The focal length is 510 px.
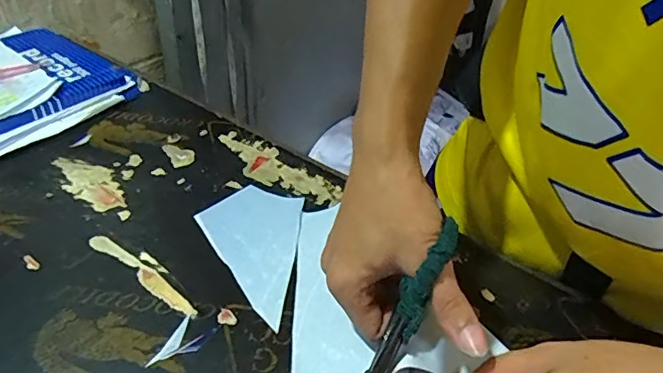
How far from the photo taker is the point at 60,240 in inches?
16.79

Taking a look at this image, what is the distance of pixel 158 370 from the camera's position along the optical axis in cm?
34.2

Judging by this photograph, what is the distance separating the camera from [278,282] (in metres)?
0.404

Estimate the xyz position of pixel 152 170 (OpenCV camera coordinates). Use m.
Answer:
(-0.179, -0.016, 0.506)

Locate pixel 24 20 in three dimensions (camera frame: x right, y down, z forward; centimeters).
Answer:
(-42.4, -22.9, 70.0)

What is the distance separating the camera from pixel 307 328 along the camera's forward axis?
1.214 feet

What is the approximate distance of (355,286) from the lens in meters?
0.331

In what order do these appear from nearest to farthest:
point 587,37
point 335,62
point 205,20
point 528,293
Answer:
point 587,37, point 528,293, point 205,20, point 335,62

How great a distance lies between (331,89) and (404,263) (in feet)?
3.300

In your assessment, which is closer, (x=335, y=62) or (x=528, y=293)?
(x=528, y=293)

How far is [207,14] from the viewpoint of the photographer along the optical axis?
2.731ft

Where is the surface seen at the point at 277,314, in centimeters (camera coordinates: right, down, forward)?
(-4.1, 9.6, 38.0)

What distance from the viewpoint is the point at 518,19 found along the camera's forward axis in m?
0.398

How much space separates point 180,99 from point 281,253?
29.5 centimetres

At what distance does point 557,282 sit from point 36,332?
398 mm

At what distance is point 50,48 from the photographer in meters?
0.633

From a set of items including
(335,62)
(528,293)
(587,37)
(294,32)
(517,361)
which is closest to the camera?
(587,37)

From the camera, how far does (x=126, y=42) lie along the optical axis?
845 mm

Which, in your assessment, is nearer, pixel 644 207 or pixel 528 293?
pixel 644 207

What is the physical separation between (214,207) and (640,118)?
1.153ft

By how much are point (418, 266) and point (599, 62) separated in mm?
151

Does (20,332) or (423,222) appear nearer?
(423,222)

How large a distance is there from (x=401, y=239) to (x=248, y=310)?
0.140 m
